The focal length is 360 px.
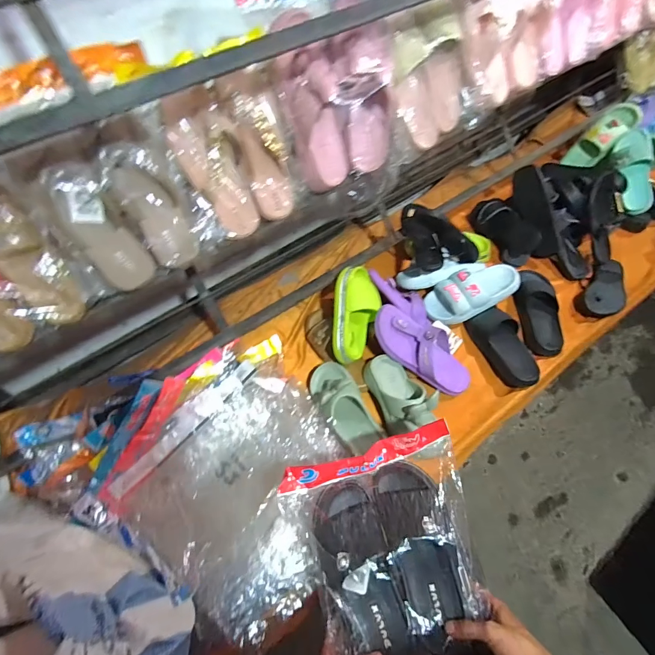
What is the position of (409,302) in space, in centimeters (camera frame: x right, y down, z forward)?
(20.2, -5.9, 88.7)

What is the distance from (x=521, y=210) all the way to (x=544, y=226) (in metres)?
0.08

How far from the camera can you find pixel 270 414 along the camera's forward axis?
75.7 centimetres

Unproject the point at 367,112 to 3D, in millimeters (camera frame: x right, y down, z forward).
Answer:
(73, -382, 658)

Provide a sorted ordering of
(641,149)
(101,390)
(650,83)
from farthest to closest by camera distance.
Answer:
(650,83), (641,149), (101,390)

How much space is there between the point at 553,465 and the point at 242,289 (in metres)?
1.29

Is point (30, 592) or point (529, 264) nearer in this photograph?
point (30, 592)

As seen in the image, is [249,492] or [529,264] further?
[529,264]

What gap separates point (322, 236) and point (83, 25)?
68.9cm

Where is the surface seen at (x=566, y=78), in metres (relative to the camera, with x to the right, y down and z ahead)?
(0.845, -0.875, 1.284)

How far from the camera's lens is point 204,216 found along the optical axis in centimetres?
60.3

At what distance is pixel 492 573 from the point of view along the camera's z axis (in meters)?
1.17

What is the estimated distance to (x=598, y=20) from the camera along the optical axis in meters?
0.89

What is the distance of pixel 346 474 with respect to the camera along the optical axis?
1.980ft

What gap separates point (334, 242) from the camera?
1.11 m

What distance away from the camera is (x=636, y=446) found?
4.448 feet

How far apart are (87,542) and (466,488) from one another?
119.4 cm

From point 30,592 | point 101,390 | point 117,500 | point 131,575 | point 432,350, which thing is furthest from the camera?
point 101,390

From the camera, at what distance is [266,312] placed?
2.823 ft

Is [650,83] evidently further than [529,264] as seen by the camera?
Yes

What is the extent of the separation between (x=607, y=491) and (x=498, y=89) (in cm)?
138.0

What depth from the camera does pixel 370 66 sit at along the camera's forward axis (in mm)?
564

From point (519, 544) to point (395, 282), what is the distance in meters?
1.04
